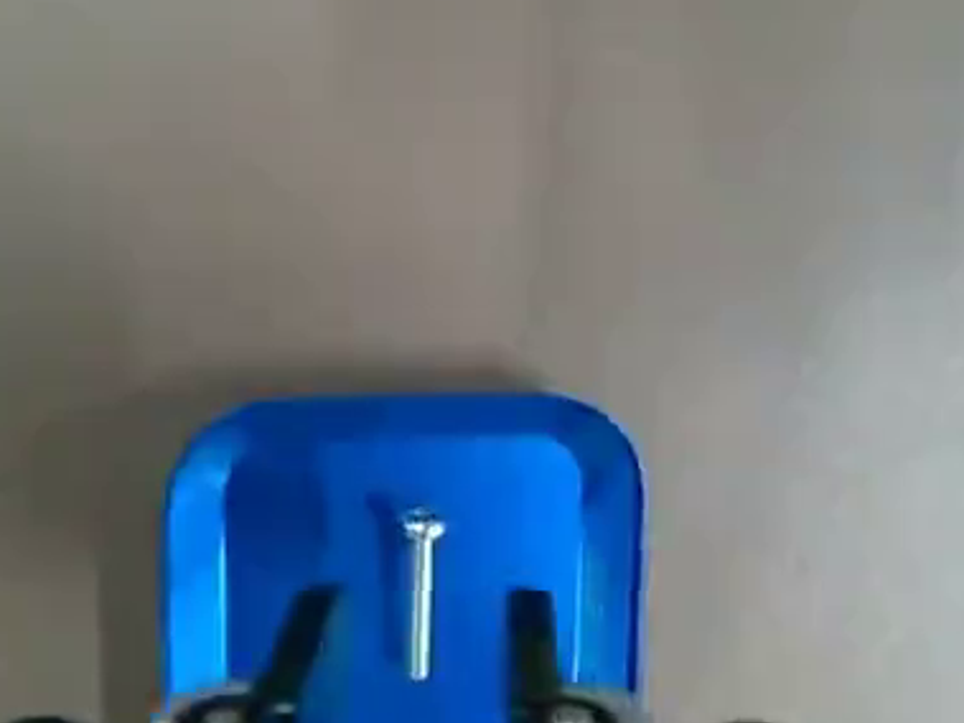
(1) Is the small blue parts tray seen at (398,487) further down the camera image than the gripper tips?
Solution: no
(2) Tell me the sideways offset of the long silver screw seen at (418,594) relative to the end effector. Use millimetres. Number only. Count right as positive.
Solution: -3
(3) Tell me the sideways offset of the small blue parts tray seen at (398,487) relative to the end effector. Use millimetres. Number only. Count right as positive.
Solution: -7
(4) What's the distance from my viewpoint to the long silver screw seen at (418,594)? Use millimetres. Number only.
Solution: 176
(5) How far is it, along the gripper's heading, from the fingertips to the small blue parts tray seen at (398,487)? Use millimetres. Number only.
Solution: 22
